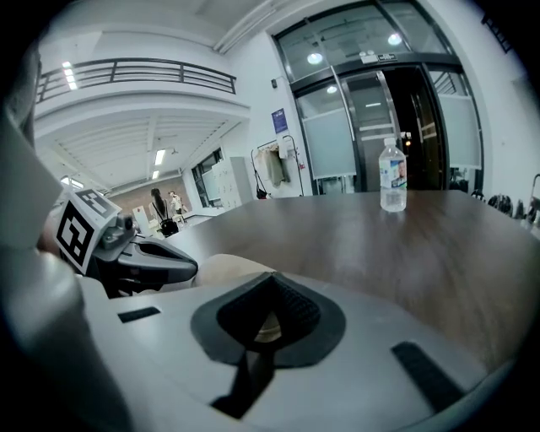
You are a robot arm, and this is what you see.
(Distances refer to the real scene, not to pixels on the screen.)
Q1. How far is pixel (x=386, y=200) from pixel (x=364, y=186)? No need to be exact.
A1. roughly 2.2 metres

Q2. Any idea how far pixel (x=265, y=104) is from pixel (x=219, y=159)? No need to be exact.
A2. roughly 3.0 metres

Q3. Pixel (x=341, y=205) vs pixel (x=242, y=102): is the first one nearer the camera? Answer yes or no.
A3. yes

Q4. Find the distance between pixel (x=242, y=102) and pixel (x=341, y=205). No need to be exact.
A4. roughly 3.2 metres

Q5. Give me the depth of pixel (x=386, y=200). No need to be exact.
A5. roughly 0.3 metres

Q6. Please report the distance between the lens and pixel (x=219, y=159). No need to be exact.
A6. roughly 4.5 metres

